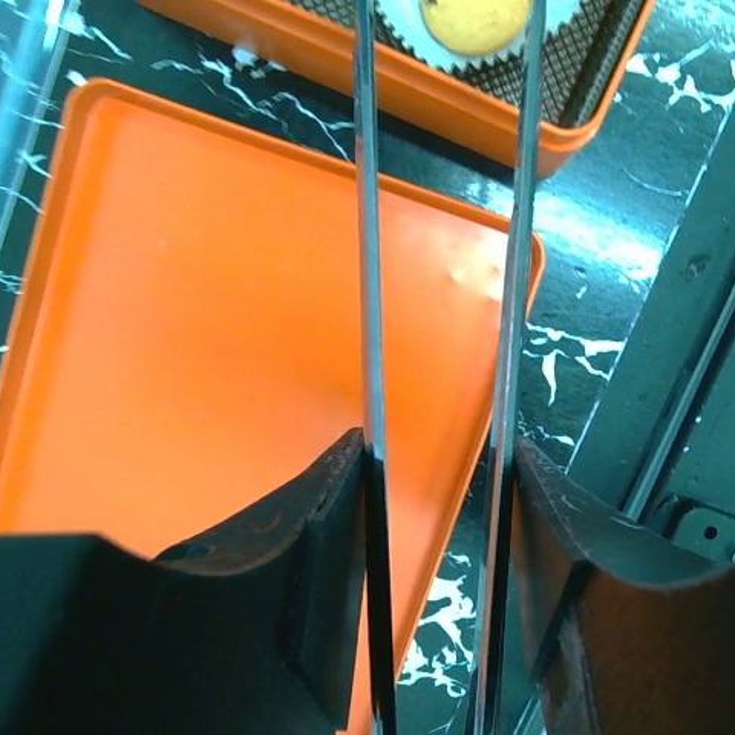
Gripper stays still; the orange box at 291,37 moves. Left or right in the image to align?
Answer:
right
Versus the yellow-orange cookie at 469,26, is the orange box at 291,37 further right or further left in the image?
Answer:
left
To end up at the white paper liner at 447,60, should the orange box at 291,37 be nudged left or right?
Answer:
right
